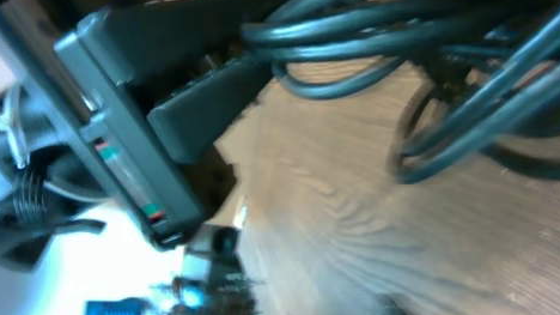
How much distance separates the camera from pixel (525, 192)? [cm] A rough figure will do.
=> Approximately 21cm
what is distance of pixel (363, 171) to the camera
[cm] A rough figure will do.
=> Approximately 40cm
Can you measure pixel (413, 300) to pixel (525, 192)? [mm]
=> Approximately 124mm
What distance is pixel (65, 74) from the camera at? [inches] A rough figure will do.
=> Approximately 5in
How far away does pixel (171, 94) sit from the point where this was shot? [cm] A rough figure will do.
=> Approximately 13cm
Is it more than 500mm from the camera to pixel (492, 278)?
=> No
